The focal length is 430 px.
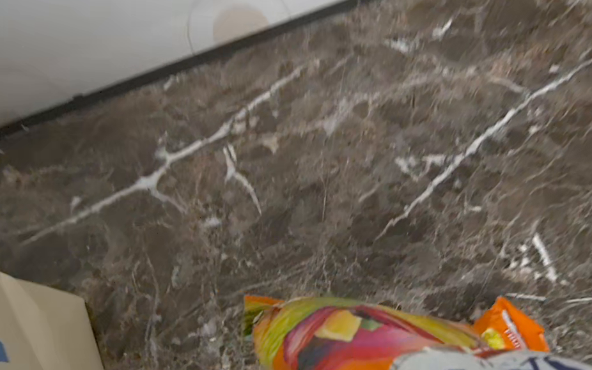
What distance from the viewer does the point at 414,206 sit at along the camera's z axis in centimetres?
34.6

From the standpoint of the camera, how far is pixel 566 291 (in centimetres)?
28.8

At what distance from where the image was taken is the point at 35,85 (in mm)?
474

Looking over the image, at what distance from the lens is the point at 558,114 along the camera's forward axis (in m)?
0.35

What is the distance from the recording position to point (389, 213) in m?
0.35

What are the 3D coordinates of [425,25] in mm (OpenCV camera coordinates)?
(132, -151, 426)

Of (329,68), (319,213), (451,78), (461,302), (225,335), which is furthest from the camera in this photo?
(329,68)

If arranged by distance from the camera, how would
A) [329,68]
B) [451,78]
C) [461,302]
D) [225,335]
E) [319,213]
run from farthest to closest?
[329,68] > [451,78] > [319,213] > [225,335] > [461,302]

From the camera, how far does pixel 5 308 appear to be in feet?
0.94

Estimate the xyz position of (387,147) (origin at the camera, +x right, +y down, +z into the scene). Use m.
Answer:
(0.081, -0.031, 0.375)

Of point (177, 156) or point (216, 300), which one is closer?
point (216, 300)

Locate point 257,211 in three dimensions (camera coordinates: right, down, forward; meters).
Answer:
(-0.028, 0.022, 0.374)

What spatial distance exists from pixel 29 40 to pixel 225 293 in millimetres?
268

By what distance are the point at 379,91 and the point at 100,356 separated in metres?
0.30

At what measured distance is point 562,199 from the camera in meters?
0.32

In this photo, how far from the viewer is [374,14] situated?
1.456 ft

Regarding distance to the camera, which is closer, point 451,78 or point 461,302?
point 461,302

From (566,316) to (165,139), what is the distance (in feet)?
1.19

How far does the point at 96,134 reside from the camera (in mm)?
440

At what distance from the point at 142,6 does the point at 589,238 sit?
0.43 metres

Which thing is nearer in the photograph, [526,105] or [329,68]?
[526,105]

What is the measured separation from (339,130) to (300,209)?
0.08m

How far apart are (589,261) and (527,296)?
60mm
